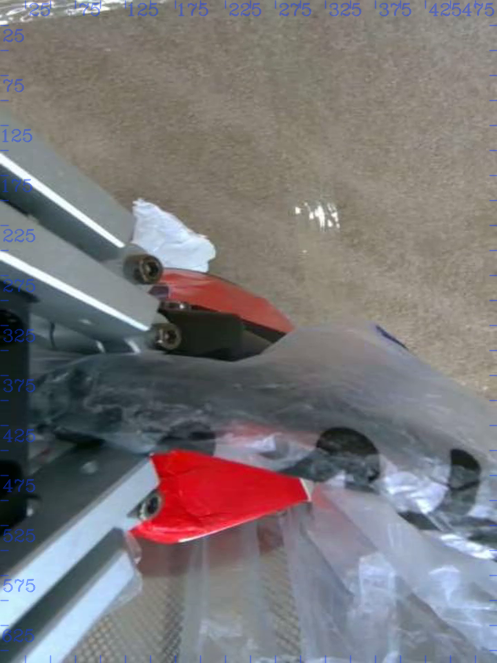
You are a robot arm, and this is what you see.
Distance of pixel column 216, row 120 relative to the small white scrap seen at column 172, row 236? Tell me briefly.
Estimated: 0.136 meters.
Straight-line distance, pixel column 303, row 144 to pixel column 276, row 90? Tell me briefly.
~0.060 meters
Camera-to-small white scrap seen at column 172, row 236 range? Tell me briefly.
Close to 0.396 meters.
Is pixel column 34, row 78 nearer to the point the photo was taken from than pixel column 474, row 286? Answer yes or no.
Yes
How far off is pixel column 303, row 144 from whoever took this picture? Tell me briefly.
The depth is 0.404 meters.
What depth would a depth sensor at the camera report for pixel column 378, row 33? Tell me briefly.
Somewhere near 0.373 meters.
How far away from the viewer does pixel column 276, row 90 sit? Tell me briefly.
0.380 meters or so.
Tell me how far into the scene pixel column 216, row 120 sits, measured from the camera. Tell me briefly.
0.384 meters or so.
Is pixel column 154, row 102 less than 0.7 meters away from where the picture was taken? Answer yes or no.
Yes
